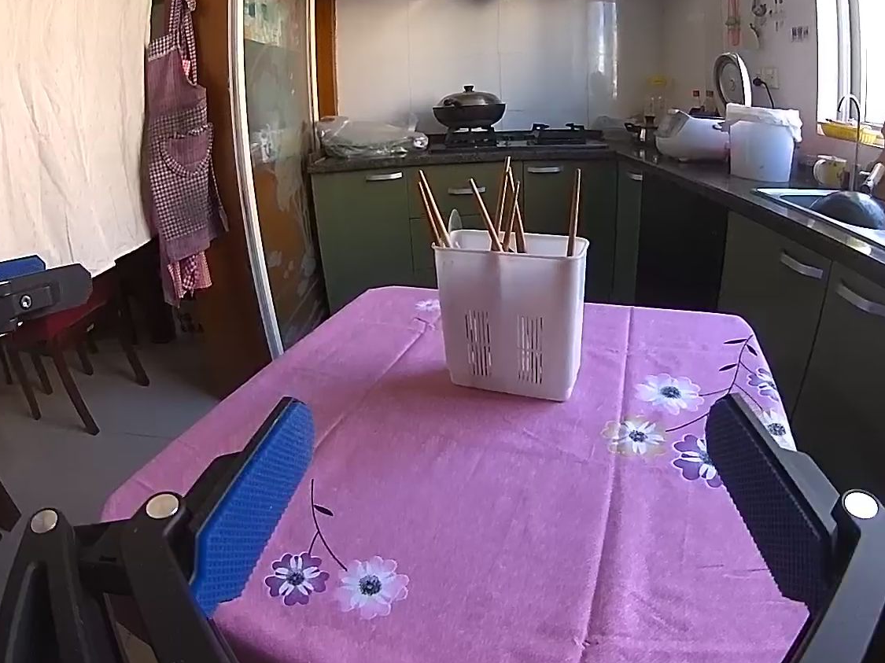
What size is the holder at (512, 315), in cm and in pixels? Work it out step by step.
True size ~ 13.7 cm
Edges: (441, 310), (581, 319)
Size in pixels = sqrt((581 - 441)**2 + (319 - 310)**2) = 140 px
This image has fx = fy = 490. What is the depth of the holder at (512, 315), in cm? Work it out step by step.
Distance = focal length * true size / size in pixels = 490 * 13.7 / 140 = 48.0 cm
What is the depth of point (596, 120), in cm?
239.1
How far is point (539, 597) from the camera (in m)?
0.27
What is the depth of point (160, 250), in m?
1.22
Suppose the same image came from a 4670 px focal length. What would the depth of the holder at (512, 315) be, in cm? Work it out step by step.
Distance = focal length * true size / size in pixels = 4670 * 13.7 / 140 = 457.0 cm
